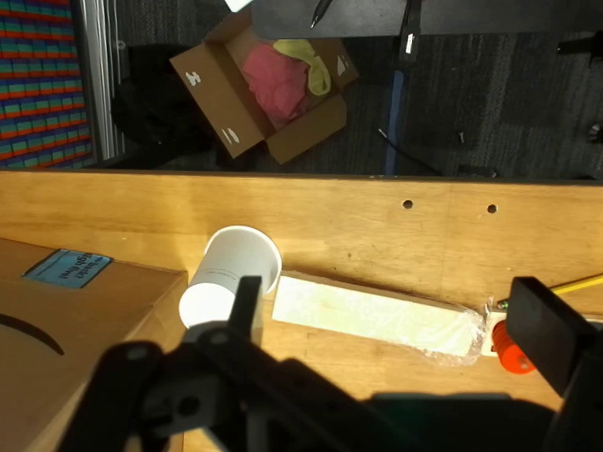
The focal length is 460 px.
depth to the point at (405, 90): 135cm
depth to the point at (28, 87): 111cm
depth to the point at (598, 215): 44cm
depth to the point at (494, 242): 46cm
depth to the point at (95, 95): 136cm
